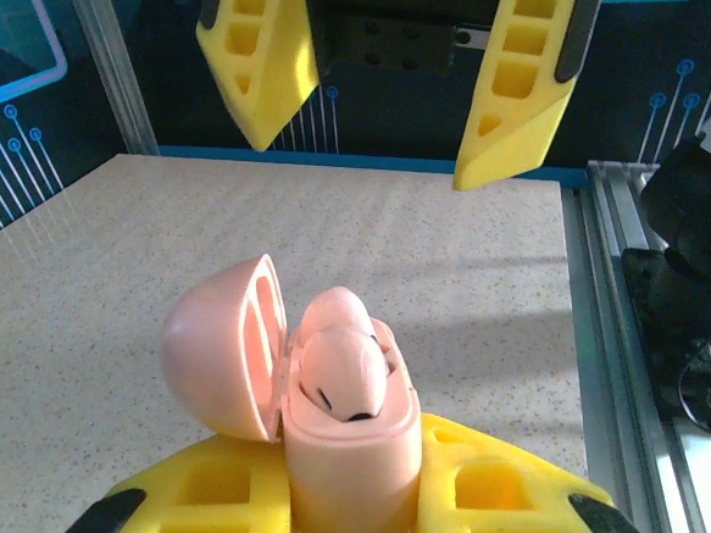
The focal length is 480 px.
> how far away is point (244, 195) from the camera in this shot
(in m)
0.649
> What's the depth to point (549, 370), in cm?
37.6
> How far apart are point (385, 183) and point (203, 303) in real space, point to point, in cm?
59.4
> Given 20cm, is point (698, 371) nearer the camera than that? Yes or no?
No
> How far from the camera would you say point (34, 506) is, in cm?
31.4
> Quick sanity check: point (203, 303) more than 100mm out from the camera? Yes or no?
No
